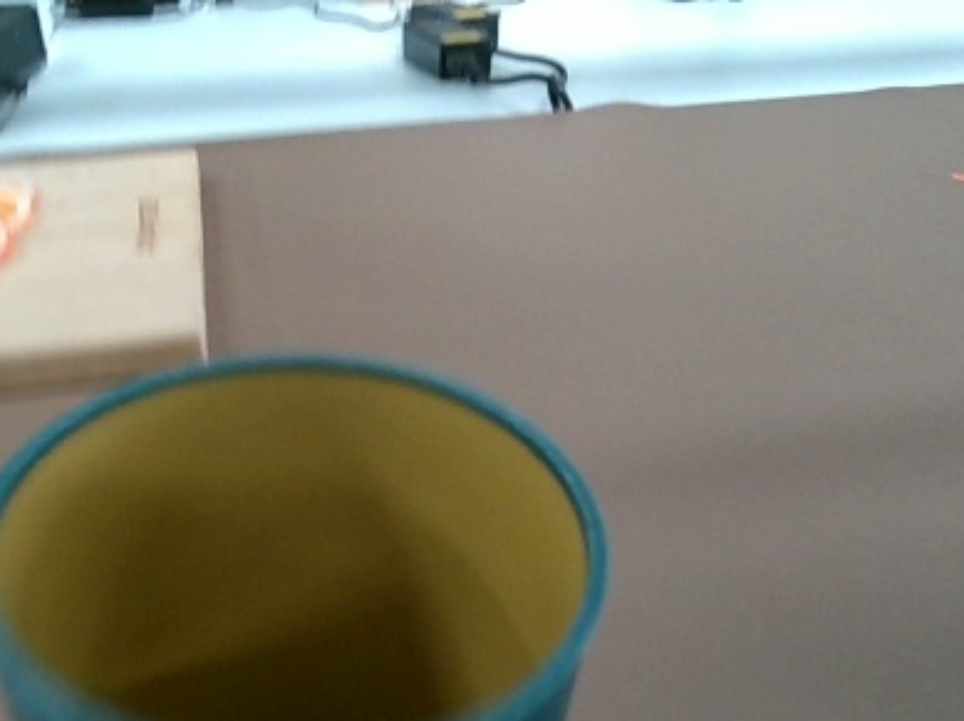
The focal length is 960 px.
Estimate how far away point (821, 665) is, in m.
0.231
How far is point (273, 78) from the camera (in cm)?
80.6
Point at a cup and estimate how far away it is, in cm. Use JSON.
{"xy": [286, 595], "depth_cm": 17.0}
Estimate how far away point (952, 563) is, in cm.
26.0
